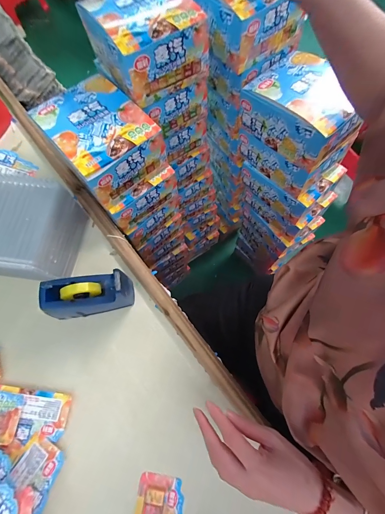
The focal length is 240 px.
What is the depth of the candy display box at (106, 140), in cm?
43.9
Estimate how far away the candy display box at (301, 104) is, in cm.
47.8
